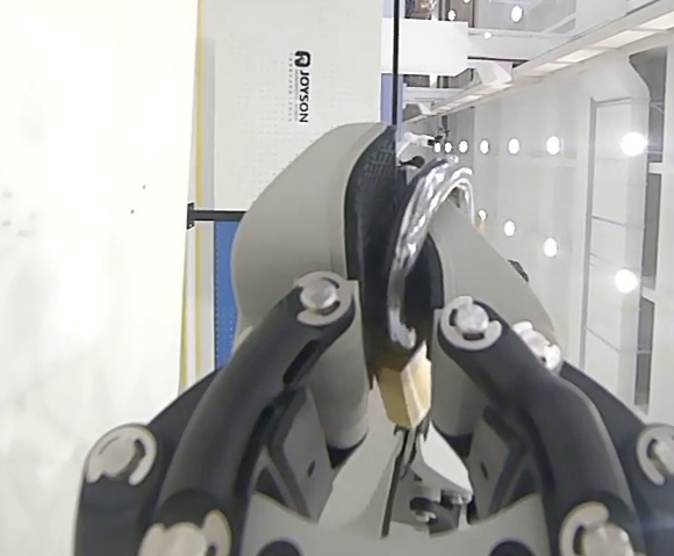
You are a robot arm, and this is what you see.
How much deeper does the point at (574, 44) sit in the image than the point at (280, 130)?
17.7 feet.

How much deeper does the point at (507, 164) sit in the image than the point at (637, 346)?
7.2 feet.

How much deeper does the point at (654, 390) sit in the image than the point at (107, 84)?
28.9 feet.

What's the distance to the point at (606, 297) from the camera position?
32.0 feet.

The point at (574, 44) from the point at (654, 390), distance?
20.0 feet.

